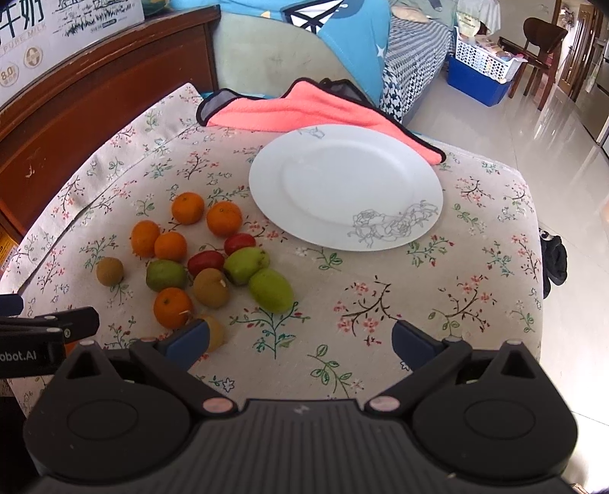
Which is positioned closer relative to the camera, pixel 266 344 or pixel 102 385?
pixel 102 385

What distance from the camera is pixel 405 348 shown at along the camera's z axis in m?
0.113

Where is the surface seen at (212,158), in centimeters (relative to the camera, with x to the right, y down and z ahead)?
(-10.8, -12.0, 32.5)

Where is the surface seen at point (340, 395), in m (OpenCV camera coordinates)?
(0.028, 0.097, 0.178)

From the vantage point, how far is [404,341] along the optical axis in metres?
0.114

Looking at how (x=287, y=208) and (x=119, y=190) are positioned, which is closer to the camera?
(x=287, y=208)

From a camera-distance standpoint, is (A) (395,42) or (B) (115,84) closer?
(B) (115,84)

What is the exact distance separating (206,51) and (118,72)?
7.63 inches

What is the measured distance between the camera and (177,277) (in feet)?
0.690

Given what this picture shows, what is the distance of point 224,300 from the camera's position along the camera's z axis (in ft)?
0.677

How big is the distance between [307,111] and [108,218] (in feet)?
0.947

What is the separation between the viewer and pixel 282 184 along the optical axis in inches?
11.20

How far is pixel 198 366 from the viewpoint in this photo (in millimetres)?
188

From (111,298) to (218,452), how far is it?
0.775 ft

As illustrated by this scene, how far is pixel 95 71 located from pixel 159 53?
0.390 ft

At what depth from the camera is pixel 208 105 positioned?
385 mm

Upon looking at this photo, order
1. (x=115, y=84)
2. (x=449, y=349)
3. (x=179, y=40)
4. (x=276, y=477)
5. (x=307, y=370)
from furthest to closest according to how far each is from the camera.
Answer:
(x=179, y=40), (x=115, y=84), (x=307, y=370), (x=449, y=349), (x=276, y=477)

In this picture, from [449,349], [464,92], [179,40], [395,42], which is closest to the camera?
[449,349]

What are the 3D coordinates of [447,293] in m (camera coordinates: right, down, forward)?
(0.129, 0.033, 0.223)

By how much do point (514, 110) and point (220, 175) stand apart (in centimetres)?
201.9

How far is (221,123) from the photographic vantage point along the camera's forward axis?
367 millimetres

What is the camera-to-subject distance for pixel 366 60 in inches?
13.20

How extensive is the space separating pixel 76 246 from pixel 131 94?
24.1 centimetres
